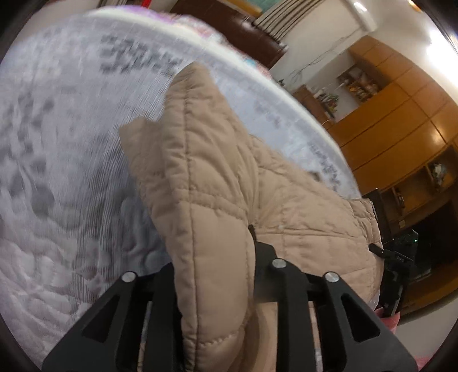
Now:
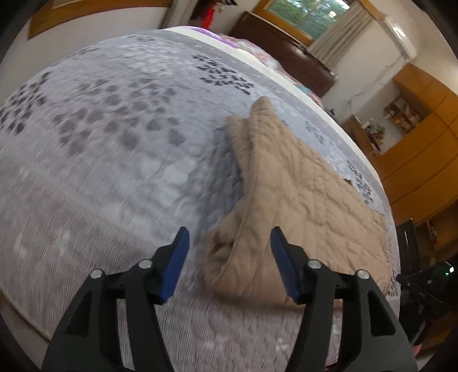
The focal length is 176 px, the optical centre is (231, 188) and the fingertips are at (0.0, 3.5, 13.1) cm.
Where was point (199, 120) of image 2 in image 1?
[77, 146]
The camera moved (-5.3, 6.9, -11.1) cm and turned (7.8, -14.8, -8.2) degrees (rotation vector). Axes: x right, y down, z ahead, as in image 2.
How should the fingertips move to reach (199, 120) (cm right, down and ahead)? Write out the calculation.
In image 1: (77, 146)
Lens distortion: too large to triangulate
Estimated depth ≈ 26.2 cm
Right of the camera ≈ -5.1 cm
Down from the camera ≈ -10.8 cm
From the fingertips = (right, down, depth) - fingertips = (-5.1, -10.8, 26.2) - (0.0, 3.5, 13.1) = (-5.1, -14.3, 13.1) cm
Would closing now pinch that exact spot? no
